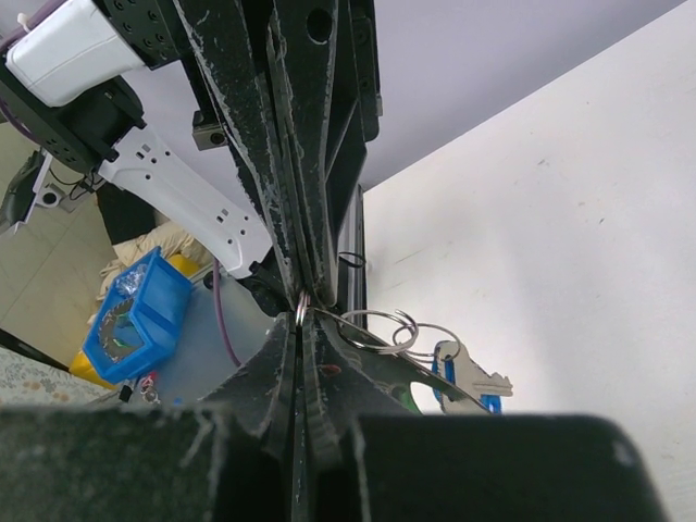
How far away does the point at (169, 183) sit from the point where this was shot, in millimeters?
Estimated at 488 mm.
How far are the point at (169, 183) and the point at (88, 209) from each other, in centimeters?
My estimate is 280.4 cm.
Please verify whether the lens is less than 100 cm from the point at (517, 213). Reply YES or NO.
YES
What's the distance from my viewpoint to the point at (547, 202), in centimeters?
Maybe 53.5 cm.
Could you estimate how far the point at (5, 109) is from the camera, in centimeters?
The depth is 41.6 cm.
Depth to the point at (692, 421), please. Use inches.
Its depth is about 13.0 in.
